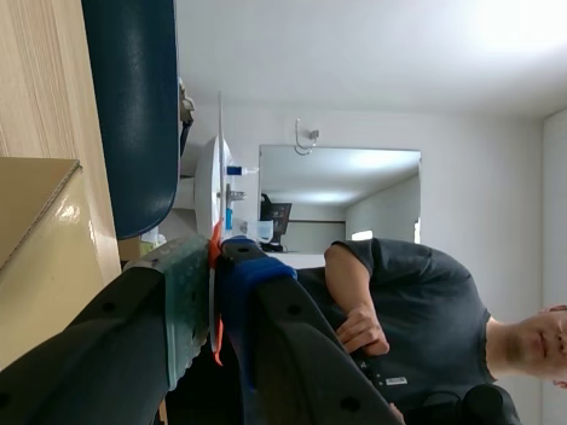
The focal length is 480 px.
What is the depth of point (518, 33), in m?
1.80
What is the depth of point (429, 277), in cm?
109.6
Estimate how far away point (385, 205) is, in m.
3.02
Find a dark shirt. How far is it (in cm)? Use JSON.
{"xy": [432, 312], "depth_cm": 107.9}
